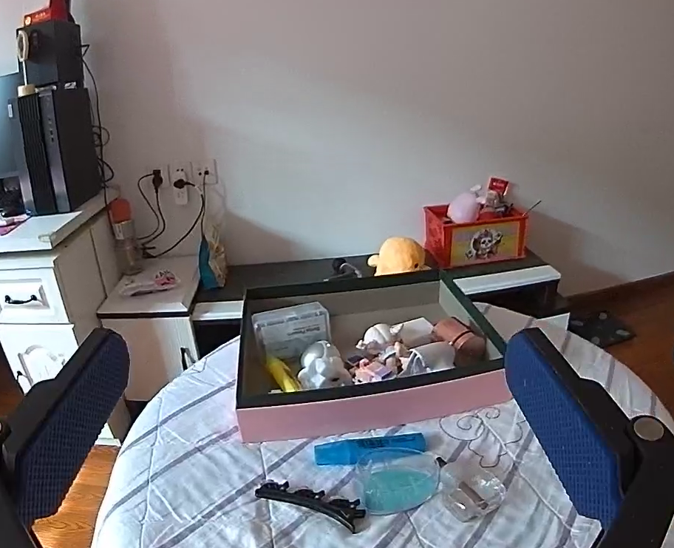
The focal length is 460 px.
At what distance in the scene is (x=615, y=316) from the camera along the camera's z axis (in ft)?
5.91

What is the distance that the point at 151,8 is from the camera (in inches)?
49.36

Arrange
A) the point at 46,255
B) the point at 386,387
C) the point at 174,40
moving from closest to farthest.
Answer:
the point at 386,387 < the point at 46,255 < the point at 174,40

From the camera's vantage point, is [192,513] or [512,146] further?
[512,146]

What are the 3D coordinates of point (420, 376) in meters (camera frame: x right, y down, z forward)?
(0.080, 0.099, 0.423)

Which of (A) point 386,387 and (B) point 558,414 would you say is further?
(A) point 386,387

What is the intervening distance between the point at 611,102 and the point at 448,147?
81.1cm

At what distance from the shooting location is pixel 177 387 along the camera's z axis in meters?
0.50

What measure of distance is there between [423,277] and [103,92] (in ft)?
4.31

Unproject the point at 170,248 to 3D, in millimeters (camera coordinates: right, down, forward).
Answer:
(-595, -82, 1557)

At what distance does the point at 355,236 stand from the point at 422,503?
1345 mm

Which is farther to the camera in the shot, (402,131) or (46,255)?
(402,131)

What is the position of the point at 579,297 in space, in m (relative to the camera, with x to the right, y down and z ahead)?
(1.118, 0.146, 1.906)

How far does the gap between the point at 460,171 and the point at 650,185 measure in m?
1.04

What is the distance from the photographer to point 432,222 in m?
1.57

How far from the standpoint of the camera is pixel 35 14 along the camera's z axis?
98.5 centimetres

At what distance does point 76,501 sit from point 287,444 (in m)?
1.07

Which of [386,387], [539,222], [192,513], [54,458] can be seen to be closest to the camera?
[54,458]

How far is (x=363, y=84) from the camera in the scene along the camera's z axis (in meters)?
1.45

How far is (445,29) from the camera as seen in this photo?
4.620 ft

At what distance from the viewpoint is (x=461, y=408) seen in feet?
1.46

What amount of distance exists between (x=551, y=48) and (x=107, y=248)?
1784mm

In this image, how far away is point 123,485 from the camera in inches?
14.03
